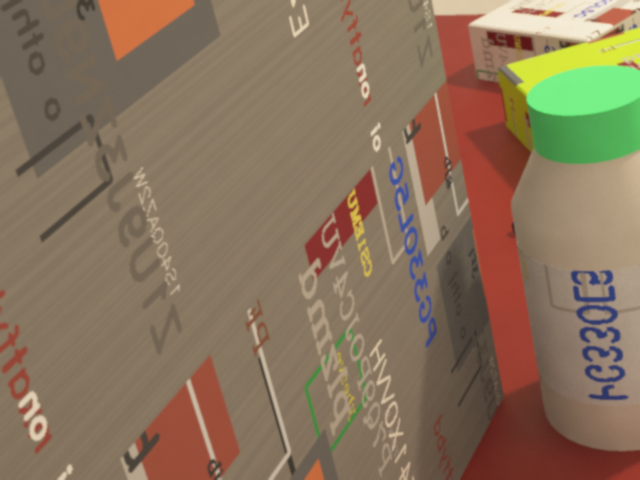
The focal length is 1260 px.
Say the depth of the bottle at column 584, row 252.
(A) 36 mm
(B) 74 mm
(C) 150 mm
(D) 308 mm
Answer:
(D)
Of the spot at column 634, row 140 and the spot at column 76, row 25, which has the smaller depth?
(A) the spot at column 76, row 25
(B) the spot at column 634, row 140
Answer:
(A)
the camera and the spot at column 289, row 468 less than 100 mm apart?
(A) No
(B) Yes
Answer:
(A)
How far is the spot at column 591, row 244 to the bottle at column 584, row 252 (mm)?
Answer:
3 mm.
